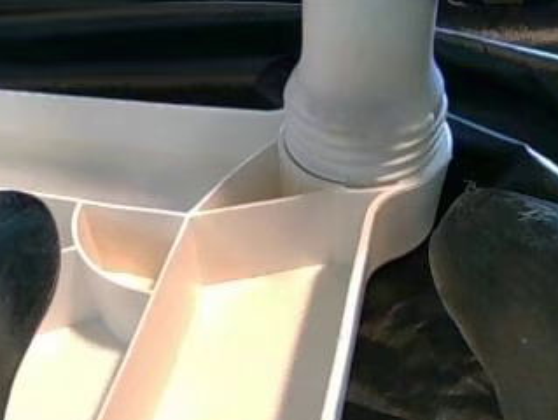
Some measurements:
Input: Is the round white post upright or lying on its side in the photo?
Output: upright
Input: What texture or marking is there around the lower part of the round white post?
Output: raised rings or ridges
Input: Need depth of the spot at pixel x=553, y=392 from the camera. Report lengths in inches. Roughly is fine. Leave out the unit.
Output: 3
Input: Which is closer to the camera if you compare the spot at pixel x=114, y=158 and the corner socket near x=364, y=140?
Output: corner socket near x=364, y=140
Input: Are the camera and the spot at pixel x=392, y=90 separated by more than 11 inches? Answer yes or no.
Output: No
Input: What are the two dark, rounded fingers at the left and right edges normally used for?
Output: gripping objects
